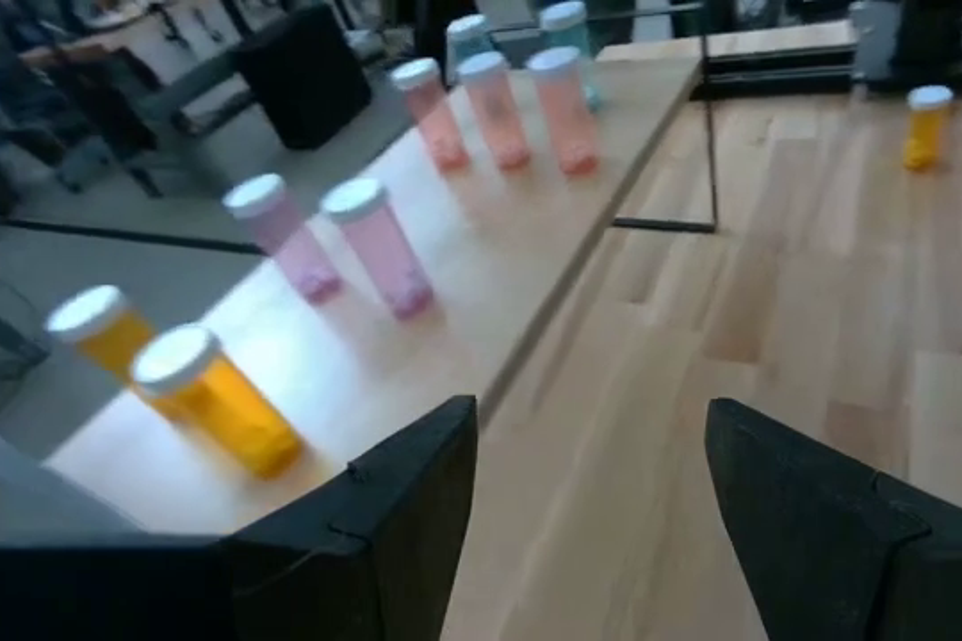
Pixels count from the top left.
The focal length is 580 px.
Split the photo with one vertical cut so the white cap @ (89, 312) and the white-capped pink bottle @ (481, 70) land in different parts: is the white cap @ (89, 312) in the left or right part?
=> Left
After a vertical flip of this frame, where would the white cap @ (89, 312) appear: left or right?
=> Left
